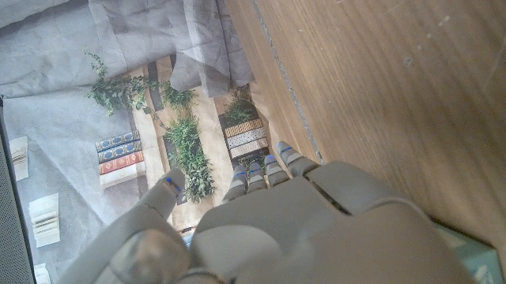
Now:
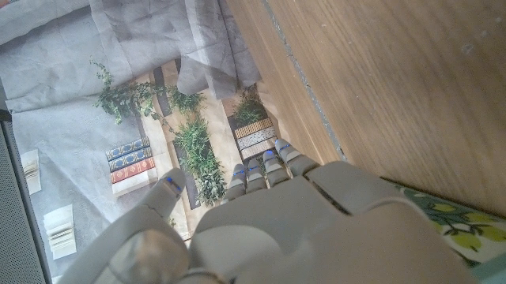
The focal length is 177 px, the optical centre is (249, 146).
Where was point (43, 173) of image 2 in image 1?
[31, 161]
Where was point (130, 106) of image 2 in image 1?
[122, 98]
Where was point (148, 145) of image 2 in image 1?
[138, 139]
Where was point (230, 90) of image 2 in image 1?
[222, 89]
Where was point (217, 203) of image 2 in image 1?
[204, 200]
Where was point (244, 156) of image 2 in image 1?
[233, 155]
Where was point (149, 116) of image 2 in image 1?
[141, 110]
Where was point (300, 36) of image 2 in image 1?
[283, 40]
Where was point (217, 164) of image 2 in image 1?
[206, 161]
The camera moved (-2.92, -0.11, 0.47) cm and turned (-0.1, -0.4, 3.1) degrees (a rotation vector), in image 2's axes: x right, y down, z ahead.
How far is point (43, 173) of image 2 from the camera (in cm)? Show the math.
Match in image 1: (31, 161)
Lens distortion: small
With the camera's turn undone = (31, 161) rotated by (0.1, 0.4, -3.1) degrees = (35, 172)
Shift in x = 35 - 43 = -8 px, too small to triangulate
Estimated depth ≈ 55.7 cm
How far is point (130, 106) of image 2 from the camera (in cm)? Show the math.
Match in image 1: (122, 98)
Lens distortion: small
With the camera's turn undone = (122, 98) rotated by (0.1, 0.4, -3.1) degrees = (121, 105)
Shift in x = 121 - 130 = -9 px, too small to triangulate
Estimated depth ≈ 55.5 cm
